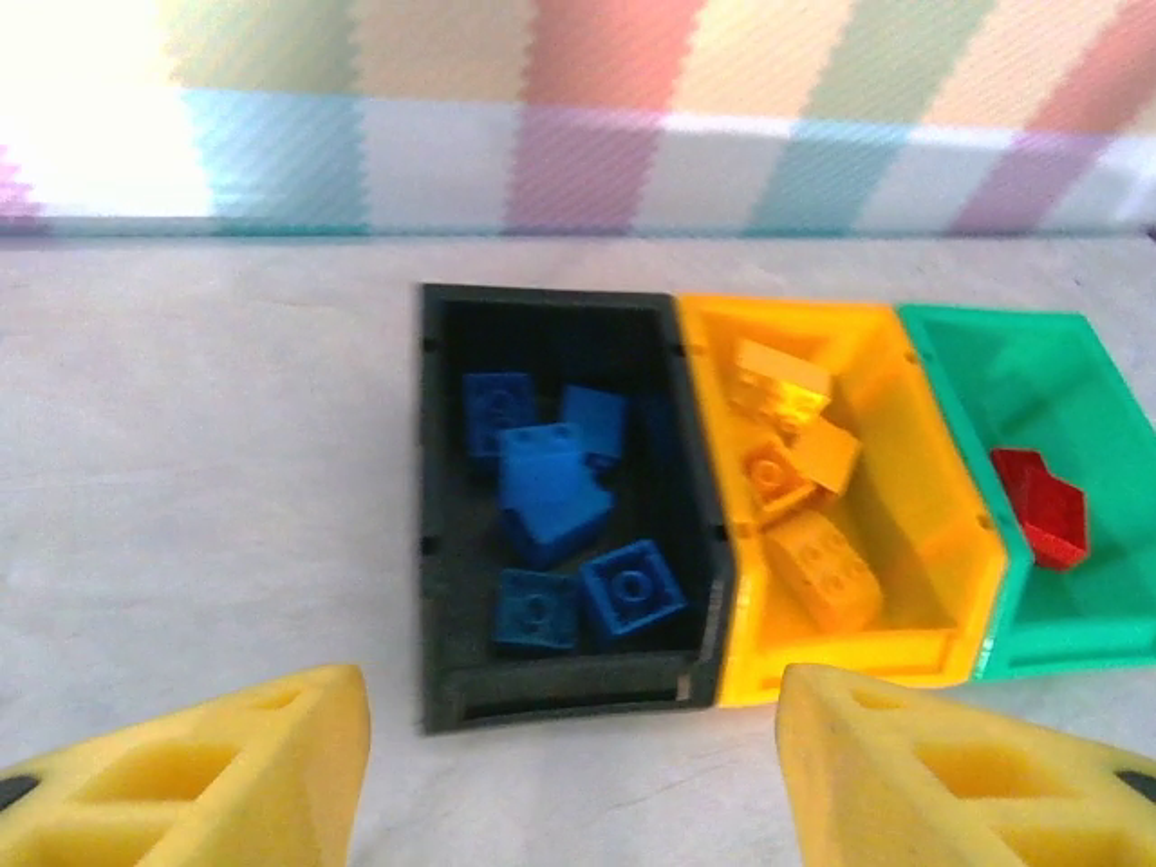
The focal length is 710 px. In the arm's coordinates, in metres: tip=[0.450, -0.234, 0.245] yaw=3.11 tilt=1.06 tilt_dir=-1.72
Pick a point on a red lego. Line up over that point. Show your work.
Red lego: pixel (1050, 506)
Spot straight below the gripper: (451, 838)
Error right in the image ≈ 0.285 m
Error up in the image ≈ 0.147 m
Image right, in the arm's axes = (cos(yaw), sin(yaw)) = (cos(3.11), sin(3.11)) = (-1.000, 0.032)
Image up, in the arm's axes = (-sin(yaw), cos(yaw)) = (-0.032, -1.000)
Move = error right × image right + error up × image up = 0.285 × (-1.000, 0.032) + 0.147 × (-0.032, -1.000) = (-0.290, -0.138) m
Goal = tip + move = (0.450, -0.234) + (-0.290, -0.138) = (0.160, -0.372) m
Length of the move = √((-0.290)² + (-0.138)²) = 0.321 m
Already lined up (within 0.02 m)? 0.321 ≥ 0.02, so no
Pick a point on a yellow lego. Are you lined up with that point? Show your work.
Yellow lego: pixel (813, 559)
Spot straight below the gripper: (451, 838)
Error right in the image ≈ 0.160 m
Error up in the image ≈ 0.118 m
Image right, in the arm's axes = (cos(yaw), sin(yaw)) = (cos(3.11), sin(3.11)) = (-1.000, 0.032)
Image up, in the arm's axes = (-sin(yaw), cos(yaw)) = (-0.032, -1.000)
Move = error right × image right + error up × image up = 0.160 × (-1.000, 0.032) + 0.118 × (-0.032, -1.000) = (-0.164, -0.113) m
Goal = tip + move = (0.450, -0.234) + (-0.164, -0.113) = (0.286, -0.347) m
Length of the move = √((-0.164)² + (-0.113)²) = 0.199 m
Lined up (within 0.02 m)? 0.199 ≥ 0.02, so no
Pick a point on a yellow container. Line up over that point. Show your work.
Yellow container: pixel (913, 515)
Spot straight below the gripper: (451, 838)
Error right in the image ≈ 0.203 m
Error up in the image ≈ 0.133 m
Image right, in the arm's axes = (cos(yaw), sin(yaw)) = (cos(3.11), sin(3.11)) = (-1.000, 0.032)
Image up, in the arm's axes = (-sin(yaw), cos(yaw)) = (-0.032, -1.000)
Move = error right × image right + error up × image up = 0.203 × (-1.000, 0.032) + 0.133 × (-0.032, -1.000) = (-0.207, -0.127) m
Goal = tip + move = (0.450, -0.234) + (-0.207, -0.127) = (0.243, -0.361) m
Length of the move = √((-0.207)² + (-0.127)²) = 0.243 m
Already lined up (within 0.02 m)? 0.243 ≥ 0.02, so no
